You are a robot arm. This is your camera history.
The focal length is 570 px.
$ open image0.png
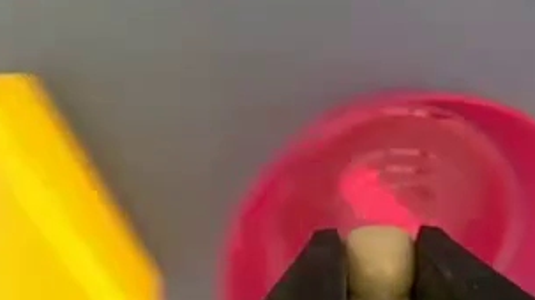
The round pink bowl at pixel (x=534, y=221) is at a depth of 19 centimetres.
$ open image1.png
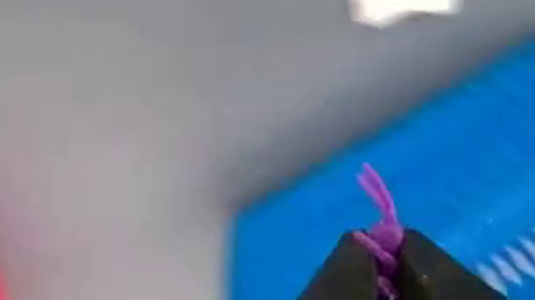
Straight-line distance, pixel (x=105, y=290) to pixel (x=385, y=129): 11 centimetres.
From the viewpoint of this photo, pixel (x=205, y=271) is 21 centimetres away.
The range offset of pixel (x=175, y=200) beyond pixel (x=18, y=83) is 3 centimetres.
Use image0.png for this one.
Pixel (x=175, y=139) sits 20 centimetres from the camera.
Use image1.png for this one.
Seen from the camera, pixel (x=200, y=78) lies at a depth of 16 centimetres.
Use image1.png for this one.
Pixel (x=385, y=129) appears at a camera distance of 18 centimetres.
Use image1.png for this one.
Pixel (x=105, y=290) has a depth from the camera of 20 centimetres.
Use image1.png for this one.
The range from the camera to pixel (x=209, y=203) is 19 centimetres.
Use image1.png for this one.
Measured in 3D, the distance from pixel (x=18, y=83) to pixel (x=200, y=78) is 5 centimetres.
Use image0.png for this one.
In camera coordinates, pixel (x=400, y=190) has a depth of 20 centimetres.
